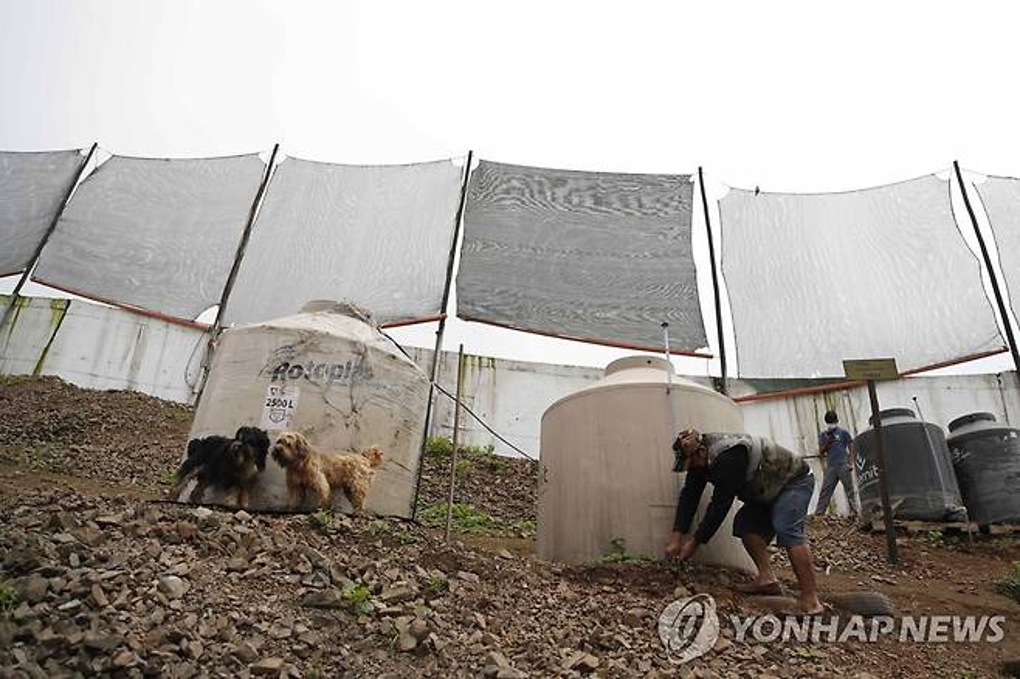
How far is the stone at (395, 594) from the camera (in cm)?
422.7
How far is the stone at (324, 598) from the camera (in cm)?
399.6
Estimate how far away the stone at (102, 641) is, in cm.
321.9
